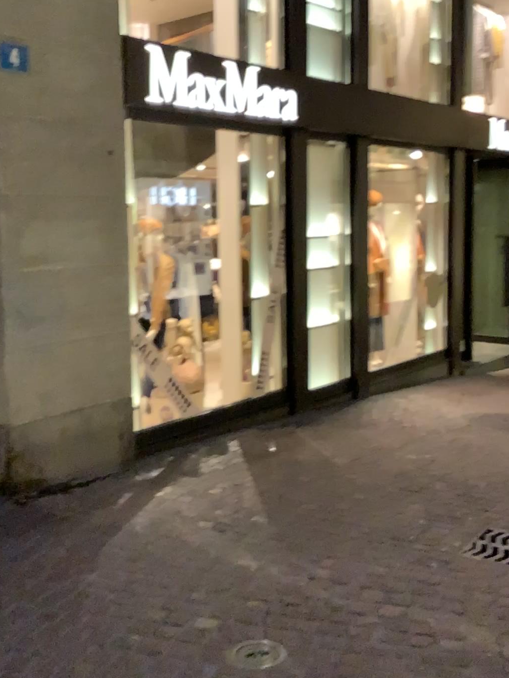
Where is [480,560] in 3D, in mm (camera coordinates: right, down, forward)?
(1051, 1024, 3823)

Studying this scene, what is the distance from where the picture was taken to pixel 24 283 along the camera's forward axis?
4.59 meters

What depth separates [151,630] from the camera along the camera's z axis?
3.05m

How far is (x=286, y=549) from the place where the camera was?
390 centimetres

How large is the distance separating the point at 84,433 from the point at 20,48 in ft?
7.67

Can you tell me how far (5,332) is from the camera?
452 centimetres

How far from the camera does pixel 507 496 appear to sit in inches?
188

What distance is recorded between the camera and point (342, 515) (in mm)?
4401

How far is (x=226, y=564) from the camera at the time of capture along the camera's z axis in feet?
12.1

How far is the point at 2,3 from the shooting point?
4282 mm

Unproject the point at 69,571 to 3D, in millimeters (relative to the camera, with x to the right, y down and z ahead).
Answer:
(-813, 1018, 3561)

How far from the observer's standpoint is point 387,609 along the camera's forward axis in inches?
129

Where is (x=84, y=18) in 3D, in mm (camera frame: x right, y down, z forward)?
(-1051, -1984, 4778)
